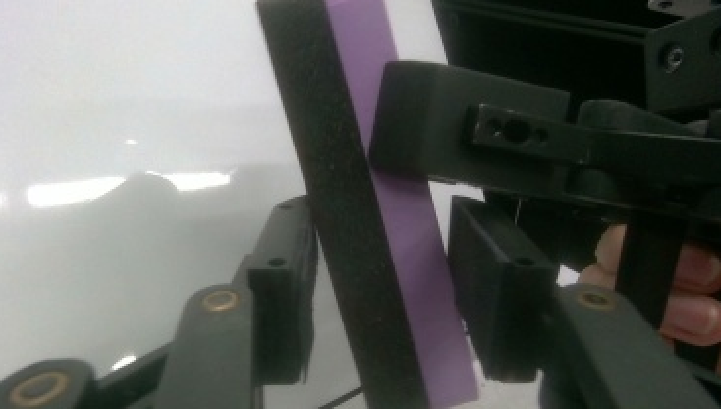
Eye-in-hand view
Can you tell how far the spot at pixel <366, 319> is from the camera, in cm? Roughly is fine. 11cm
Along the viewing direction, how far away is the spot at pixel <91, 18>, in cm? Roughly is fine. 16cm
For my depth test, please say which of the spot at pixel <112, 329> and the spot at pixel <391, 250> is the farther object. the spot at pixel <112, 329>
